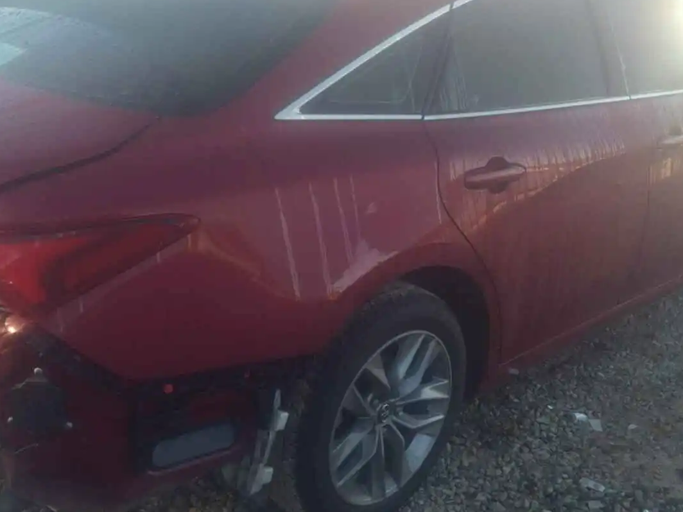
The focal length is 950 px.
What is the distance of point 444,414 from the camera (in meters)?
2.99

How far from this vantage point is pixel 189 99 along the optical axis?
236 cm

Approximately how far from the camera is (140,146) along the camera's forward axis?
2.17 meters

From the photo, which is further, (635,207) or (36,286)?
(635,207)

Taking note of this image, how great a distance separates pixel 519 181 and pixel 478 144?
195 mm

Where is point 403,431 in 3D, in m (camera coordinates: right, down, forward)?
(0.18, 0.53, 2.88)

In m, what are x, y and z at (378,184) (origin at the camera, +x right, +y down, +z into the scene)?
(0.10, -0.19, 2.53)

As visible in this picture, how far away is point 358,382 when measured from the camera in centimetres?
267

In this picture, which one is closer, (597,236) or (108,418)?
(108,418)

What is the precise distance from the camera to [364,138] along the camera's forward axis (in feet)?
8.37

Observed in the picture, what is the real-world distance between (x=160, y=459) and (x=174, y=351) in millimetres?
298

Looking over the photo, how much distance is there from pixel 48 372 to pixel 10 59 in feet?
3.57

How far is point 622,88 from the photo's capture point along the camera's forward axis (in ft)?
11.3

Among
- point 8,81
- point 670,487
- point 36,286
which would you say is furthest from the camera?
point 670,487

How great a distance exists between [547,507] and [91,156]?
1.87m

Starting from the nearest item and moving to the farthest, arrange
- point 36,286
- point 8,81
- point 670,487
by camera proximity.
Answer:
1. point 36,286
2. point 8,81
3. point 670,487

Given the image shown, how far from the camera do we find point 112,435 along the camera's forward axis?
7.12 ft

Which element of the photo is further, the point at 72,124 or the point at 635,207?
the point at 635,207

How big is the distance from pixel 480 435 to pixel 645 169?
44.6 inches

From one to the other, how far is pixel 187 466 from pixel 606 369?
223 centimetres

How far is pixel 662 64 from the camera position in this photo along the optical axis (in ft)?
12.1

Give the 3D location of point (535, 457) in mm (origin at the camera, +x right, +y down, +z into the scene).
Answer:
(672, 698, 3336)

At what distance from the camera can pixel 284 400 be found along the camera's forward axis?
2462mm
